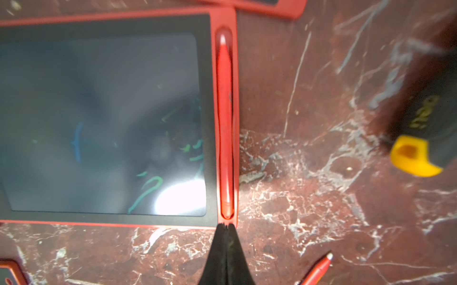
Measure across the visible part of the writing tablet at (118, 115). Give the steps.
True span ≈ 14.6 cm
Edge pixels: (118, 13), (118, 225)
Span in the image = 225 - 13 = 212 px
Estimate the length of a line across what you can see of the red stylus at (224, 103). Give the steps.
True span ≈ 11.9 cm
Edge pixels: (223, 35), (226, 219)
Span in the image = √((226 - 223)² + (219 - 35)²) = 184 px
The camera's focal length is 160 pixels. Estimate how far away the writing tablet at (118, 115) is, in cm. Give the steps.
Depth = focal length × true span / span in the image = 160 × 14.6 / 212 = 11.0 cm
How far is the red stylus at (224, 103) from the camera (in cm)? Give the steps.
Depth = focal length × true span / span in the image = 160 × 11.9 / 184 = 10.3 cm
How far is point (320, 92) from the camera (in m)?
0.103
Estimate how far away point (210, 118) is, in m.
0.108
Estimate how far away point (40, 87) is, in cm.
11.1
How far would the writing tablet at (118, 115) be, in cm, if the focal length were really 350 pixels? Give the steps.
Depth = focal length × true span / span in the image = 350 × 14.6 / 212 = 24.1 cm
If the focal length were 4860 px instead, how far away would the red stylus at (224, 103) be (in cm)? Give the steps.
Depth = focal length × true span / span in the image = 4860 × 11.9 / 184 = 314.3 cm
